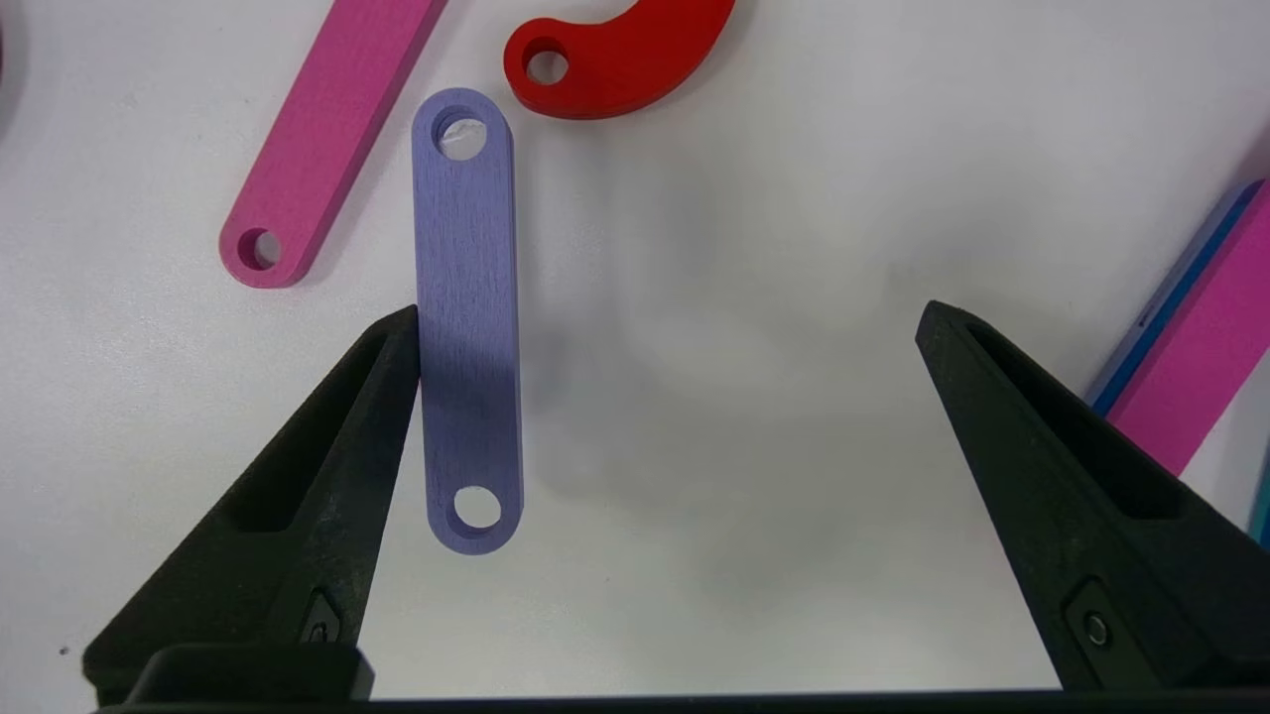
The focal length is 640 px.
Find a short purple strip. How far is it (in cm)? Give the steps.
Pixel: (466, 317)
Edge pixels: (460, 88), (473, 554)
Size in pixels = √((473 − 460)² + (554 − 88)²) = 466 px
True size ≈ 8.6 cm
Distance from the camera = focal length × true size ÷ size in pixels = 640 × 8.6 ÷ 466 = 11.8 cm
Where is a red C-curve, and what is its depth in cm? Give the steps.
Pixel: (620, 59)
Edge pixels: (507, 79), (715, 42)
Size in pixels = √((715 − 507)² + (79 − 42)²) = 211 px
True size ≈ 4.5 cm
Distance from the camera = focal length × true size ÷ size in pixels = 640 × 4.5 ÷ 211 = 13.6 cm
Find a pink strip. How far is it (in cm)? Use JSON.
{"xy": [332, 140], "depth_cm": 13.6}
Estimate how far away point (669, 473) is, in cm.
15.0
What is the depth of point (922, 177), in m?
0.146
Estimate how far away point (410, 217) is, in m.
0.144
